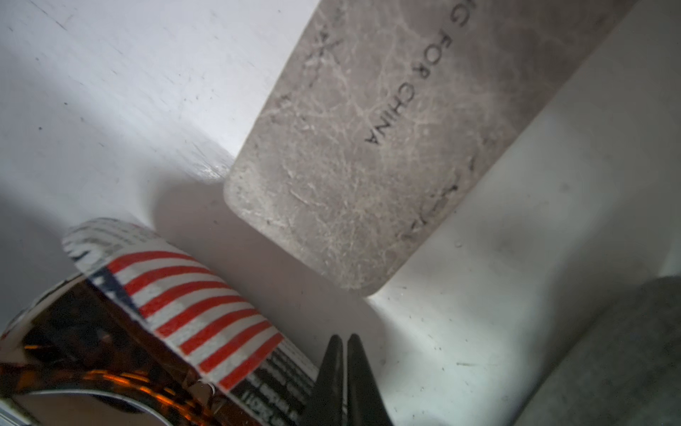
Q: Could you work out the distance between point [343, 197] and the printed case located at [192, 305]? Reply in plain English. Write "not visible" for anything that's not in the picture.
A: The straight-line distance between point [343, 197] and the printed case located at [192, 305] is 64 millimetres.
